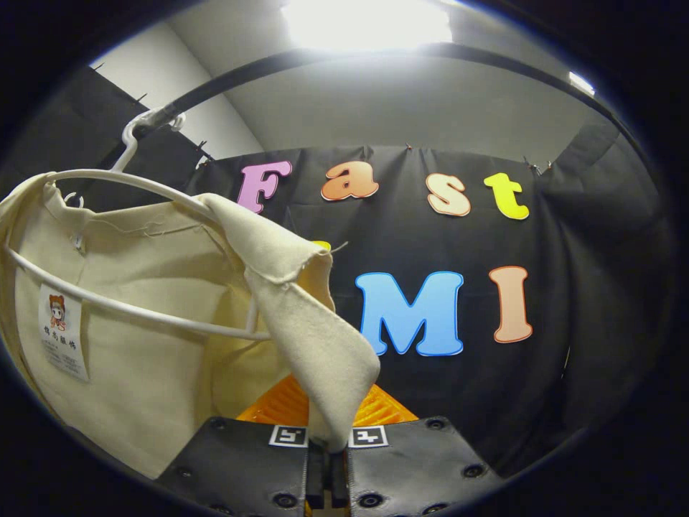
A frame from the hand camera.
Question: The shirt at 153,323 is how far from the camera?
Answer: 110 millimeters

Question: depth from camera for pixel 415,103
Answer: 1797 millimeters

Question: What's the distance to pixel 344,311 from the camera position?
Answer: 690 millimeters

